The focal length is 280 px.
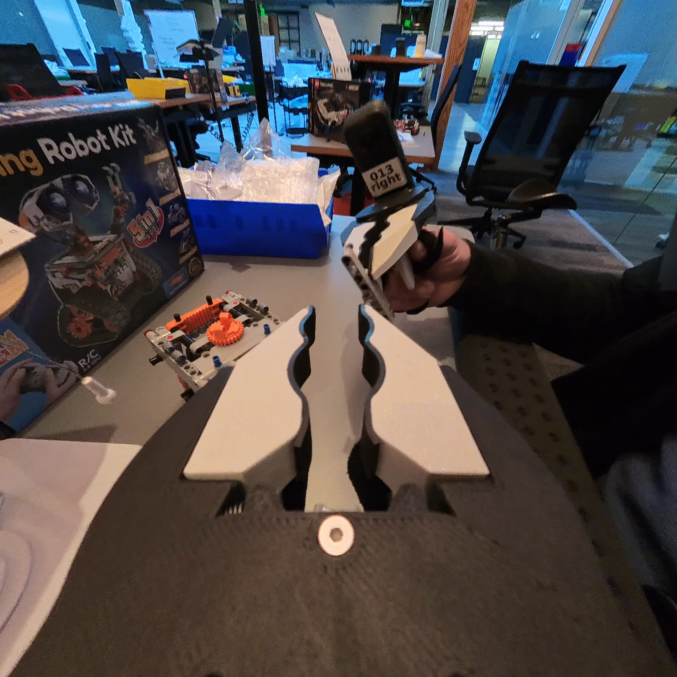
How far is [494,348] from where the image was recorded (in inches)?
13.54

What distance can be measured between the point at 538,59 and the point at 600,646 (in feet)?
19.31

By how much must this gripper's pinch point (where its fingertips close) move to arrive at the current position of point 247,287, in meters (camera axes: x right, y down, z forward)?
(-0.146, -0.066, 0.305)

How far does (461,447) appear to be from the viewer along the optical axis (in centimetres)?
6.8

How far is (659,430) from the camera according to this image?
0.24 m

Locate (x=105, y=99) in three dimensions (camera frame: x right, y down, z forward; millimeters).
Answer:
(-261, -268, 318)

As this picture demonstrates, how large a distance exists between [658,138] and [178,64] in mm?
6664

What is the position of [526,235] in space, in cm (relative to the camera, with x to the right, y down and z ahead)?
(153.6, -84.2, 231.9)

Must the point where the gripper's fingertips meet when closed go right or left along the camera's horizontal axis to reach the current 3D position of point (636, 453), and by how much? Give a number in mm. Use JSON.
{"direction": "right", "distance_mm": 263}

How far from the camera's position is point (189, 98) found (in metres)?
2.16

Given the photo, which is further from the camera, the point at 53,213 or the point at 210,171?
the point at 210,171

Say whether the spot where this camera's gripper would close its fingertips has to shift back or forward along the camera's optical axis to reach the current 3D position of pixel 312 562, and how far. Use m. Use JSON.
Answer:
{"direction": "back", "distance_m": 0.106}

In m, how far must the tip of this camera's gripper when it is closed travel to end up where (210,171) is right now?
0.57

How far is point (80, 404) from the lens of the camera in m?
0.29

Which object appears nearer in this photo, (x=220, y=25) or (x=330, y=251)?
(x=330, y=251)

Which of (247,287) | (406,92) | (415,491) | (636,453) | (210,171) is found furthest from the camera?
(406,92)

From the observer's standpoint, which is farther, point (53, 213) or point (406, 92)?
point (406, 92)

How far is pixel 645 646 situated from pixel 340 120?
1.92m

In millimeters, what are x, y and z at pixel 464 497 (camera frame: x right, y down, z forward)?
(26, 33, 58)

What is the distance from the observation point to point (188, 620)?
0.132ft

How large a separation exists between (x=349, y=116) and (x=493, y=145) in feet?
5.89

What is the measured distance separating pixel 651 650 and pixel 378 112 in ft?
1.36

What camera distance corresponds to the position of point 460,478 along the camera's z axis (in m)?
0.06

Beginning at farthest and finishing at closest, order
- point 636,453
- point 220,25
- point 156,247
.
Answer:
1. point 220,25
2. point 156,247
3. point 636,453

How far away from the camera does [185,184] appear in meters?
0.52

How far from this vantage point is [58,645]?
0.04 m

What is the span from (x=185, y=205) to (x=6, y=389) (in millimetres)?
297
